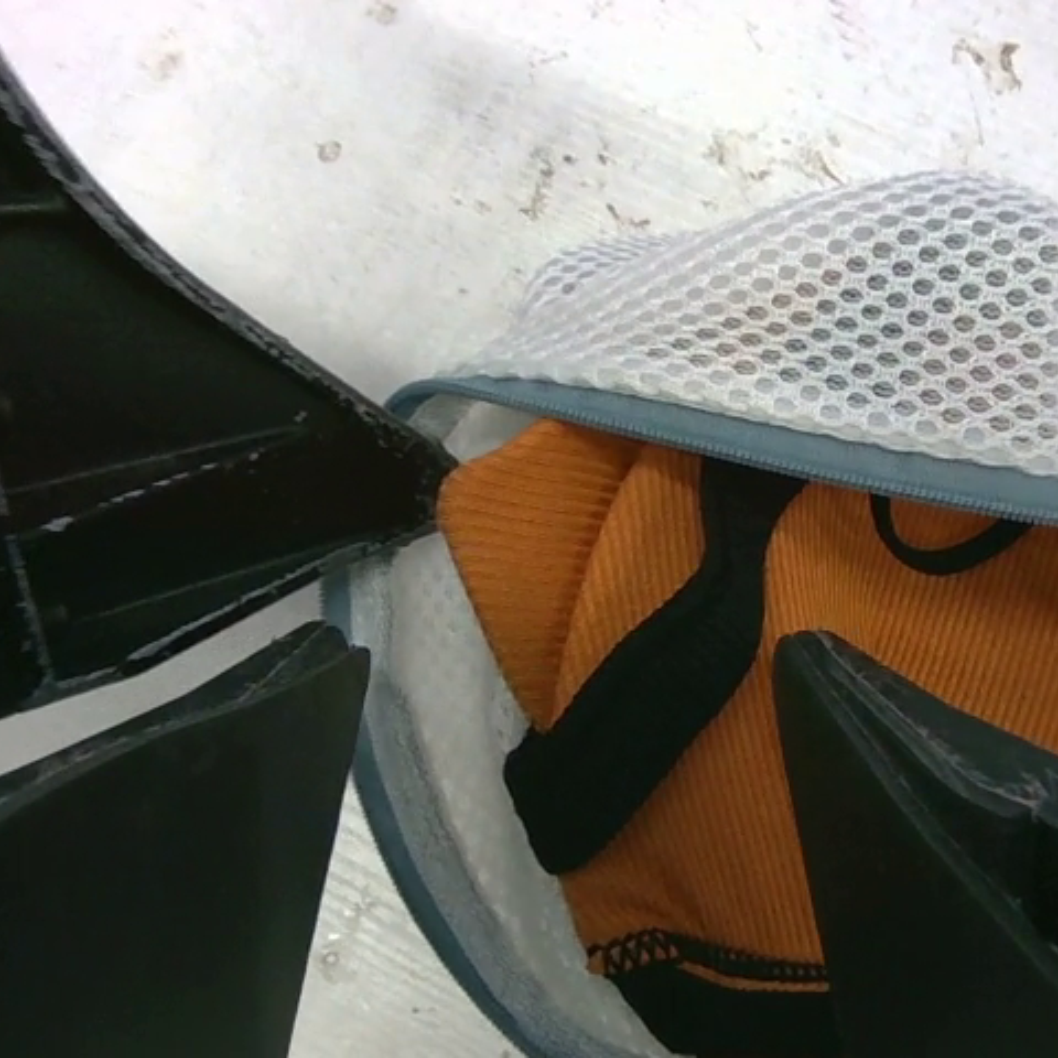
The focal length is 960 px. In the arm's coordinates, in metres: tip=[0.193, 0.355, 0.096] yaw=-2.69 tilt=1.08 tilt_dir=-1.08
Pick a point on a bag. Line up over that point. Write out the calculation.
Bag: pixel (880, 353)
Spot straight below the gripper: (569, 650)
Error right in the picture ≈ 0.046 m
Error up in the picture ≈ 0.041 m
Picture right, in the arm's axes = (cos(yaw), sin(yaw)) = (cos(-2.69), sin(-2.69)) = (-0.900, -0.436)
Picture up, in the arm's axes = (-sin(yaw), cos(yaw)) = (0.436, -0.900)
Move = error right × picture right + error up × picture up = 0.046 × (-0.900, -0.436) + 0.041 × (0.436, -0.900) = (-0.024, -0.057) m
Goal = tip + move = (0.193, 0.355) + (-0.024, -0.057) = (0.169, 0.298) m
Length of the move = √((-0.024)² + (-0.057)²) = 0.062 m
Already lined up (within 0.02 m)? 0.062 ≥ 0.02, so no
